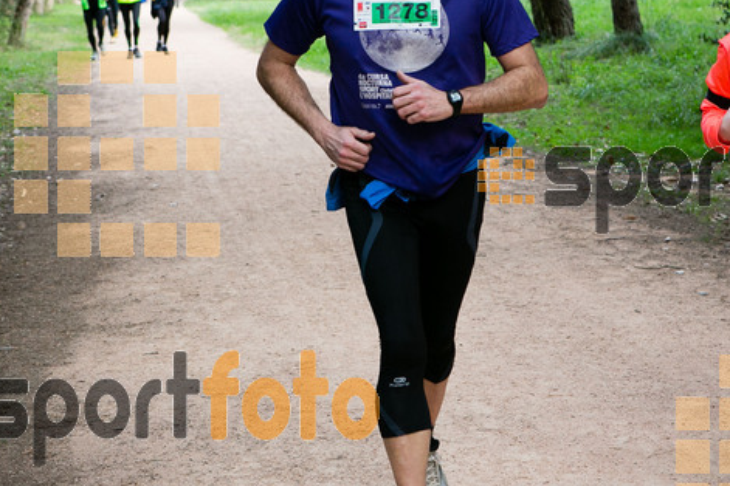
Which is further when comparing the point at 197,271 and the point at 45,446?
the point at 197,271

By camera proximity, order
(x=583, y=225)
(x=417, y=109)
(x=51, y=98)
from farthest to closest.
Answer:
(x=51, y=98), (x=583, y=225), (x=417, y=109)

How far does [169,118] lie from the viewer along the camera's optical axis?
16369mm

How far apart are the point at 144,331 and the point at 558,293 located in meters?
2.69

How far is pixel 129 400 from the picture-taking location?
19.9 ft

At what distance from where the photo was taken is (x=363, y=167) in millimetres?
4029

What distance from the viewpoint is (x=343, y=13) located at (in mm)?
4012

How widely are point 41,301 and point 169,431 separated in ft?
9.46

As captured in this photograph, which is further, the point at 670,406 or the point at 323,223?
the point at 323,223

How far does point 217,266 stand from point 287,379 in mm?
2708

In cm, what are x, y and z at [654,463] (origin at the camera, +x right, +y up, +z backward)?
(124, -94, -495)

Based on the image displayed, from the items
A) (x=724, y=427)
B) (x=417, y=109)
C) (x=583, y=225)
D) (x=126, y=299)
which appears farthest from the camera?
(x=583, y=225)

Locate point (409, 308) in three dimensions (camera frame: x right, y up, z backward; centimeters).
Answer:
(16, -23, -405)

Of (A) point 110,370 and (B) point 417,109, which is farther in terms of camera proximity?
(A) point 110,370

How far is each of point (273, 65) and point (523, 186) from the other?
7.12 metres

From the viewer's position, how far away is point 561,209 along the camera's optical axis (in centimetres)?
1015

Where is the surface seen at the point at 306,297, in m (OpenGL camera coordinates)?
(-0.39, -0.37, -7.78)

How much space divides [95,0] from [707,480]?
18878 mm

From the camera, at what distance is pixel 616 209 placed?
10000mm

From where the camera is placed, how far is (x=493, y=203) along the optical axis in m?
10.6

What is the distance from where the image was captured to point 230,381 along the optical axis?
6.23 metres

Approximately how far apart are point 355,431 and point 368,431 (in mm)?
61

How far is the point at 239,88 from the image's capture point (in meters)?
19.0
